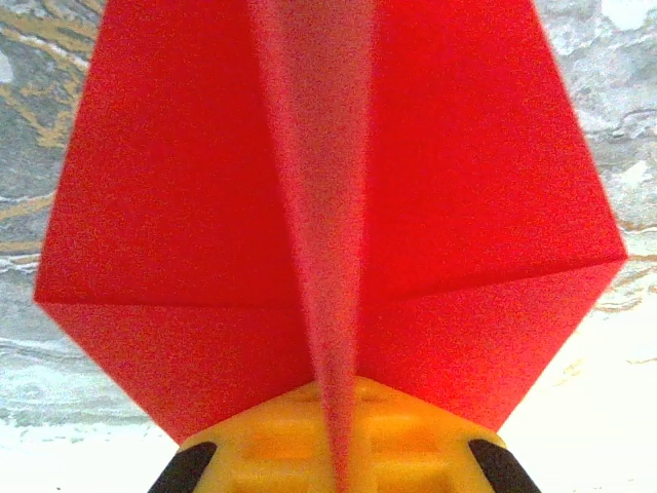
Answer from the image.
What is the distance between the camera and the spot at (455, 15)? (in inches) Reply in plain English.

From the lens, the spot at (455, 15) is about 3.0 in away.

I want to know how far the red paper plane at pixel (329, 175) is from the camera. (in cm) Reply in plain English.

The red paper plane at pixel (329, 175) lies at roughly 8.1 cm from the camera.

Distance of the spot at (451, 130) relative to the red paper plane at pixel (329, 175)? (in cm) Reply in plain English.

Measured point to point, the red paper plane at pixel (329, 175) and the spot at (451, 130) are 2.7 cm apart.

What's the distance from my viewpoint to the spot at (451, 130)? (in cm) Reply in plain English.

From where the picture was taken, the spot at (451, 130) is about 8.2 cm away.

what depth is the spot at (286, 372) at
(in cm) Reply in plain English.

The spot at (286, 372) is at a depth of 8.5 cm.

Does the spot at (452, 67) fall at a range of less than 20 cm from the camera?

Yep

